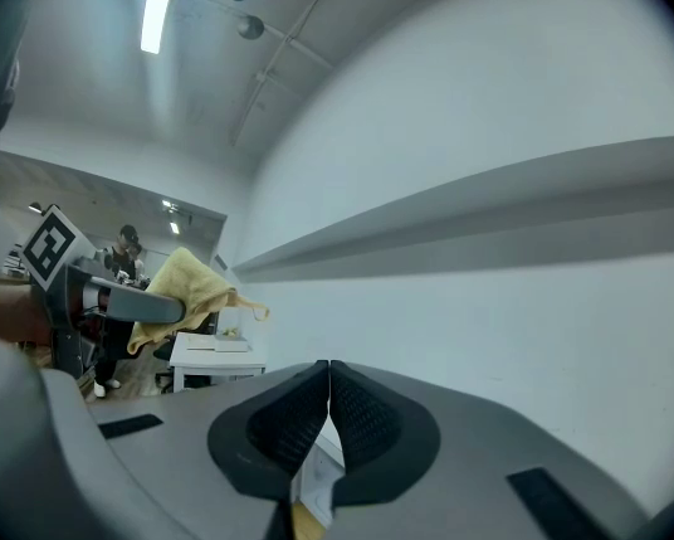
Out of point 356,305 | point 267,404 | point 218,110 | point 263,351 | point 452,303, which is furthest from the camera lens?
point 218,110

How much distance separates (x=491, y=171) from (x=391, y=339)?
19.31 inches

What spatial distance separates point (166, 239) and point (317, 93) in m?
3.166

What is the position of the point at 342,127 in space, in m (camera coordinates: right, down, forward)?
(0.030, -0.638, 0.734)

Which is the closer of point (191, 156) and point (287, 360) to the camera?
point (287, 360)

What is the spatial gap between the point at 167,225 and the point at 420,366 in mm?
3843

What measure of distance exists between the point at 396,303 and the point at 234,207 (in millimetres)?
2440

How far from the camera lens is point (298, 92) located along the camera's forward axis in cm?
145.0

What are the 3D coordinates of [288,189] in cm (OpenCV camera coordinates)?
(-28.7, -48.1, 105.8)

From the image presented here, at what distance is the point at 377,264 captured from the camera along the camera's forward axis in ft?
2.122

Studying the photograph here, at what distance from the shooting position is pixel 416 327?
1.626 feet

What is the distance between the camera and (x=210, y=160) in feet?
6.536

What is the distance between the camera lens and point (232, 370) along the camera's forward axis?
1.059 m

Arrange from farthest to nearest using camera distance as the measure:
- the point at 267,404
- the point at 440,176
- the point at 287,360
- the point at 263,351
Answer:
the point at 263,351, the point at 287,360, the point at 440,176, the point at 267,404

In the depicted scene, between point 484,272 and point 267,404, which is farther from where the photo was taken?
point 484,272

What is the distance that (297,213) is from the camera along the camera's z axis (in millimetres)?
874

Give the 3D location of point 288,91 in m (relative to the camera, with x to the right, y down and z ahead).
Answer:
(-0.465, -1.782, 1.432)

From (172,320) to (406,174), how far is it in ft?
1.716

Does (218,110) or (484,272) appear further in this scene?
(218,110)

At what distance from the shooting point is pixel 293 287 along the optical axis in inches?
42.29

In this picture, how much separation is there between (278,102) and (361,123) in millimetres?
1686

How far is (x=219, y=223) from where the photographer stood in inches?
103.12

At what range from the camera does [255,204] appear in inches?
67.65
